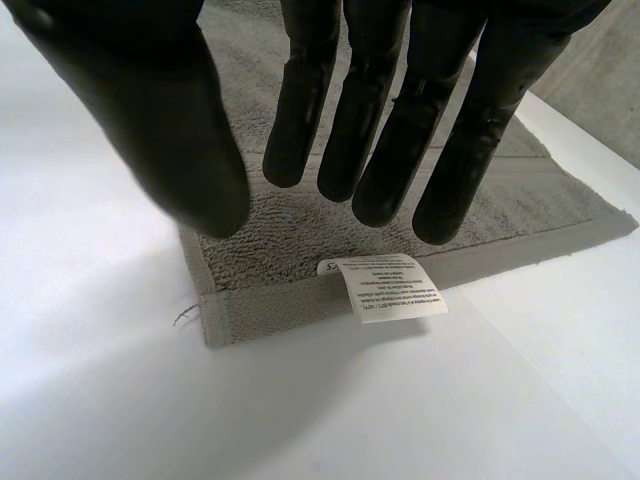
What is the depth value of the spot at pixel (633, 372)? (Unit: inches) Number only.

8.7

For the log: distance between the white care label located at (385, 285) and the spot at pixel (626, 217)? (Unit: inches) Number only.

13.2

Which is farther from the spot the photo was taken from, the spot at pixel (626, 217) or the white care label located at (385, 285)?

spot at pixel (626, 217)

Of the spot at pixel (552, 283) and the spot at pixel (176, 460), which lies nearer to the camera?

spot at pixel (176, 460)

